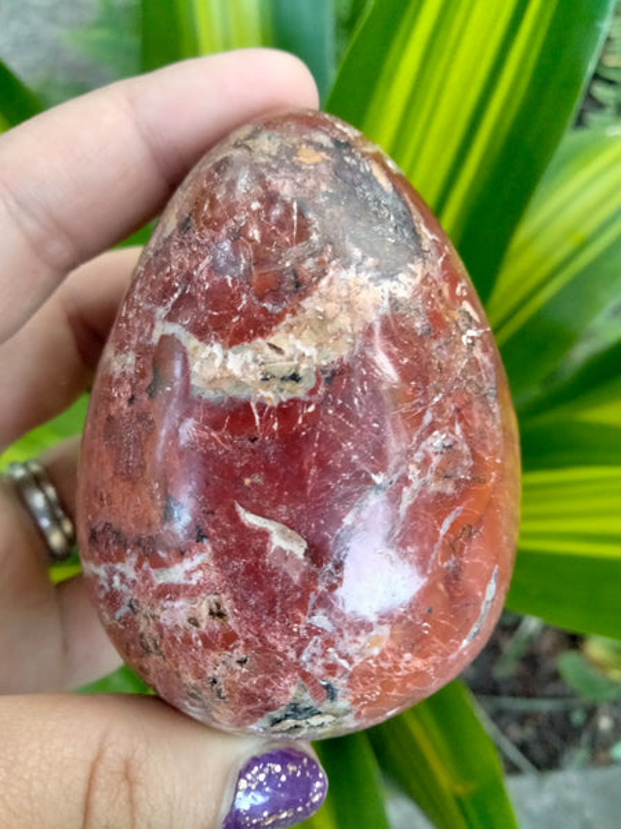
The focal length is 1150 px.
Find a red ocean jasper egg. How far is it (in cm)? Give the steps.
Location: (300, 444)
Endpoints: (289, 737), (300, 112)
Span in the image = √((300 − 289)² + (737 − 112)²) = 625 px
Real span ≈ 7.5 cm
Depth = focal length × real span / span in the image = 1150 × 7.5 / 625 = 13.8 cm
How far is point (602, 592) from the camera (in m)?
0.18
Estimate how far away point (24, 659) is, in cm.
18.2
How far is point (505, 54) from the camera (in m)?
0.18
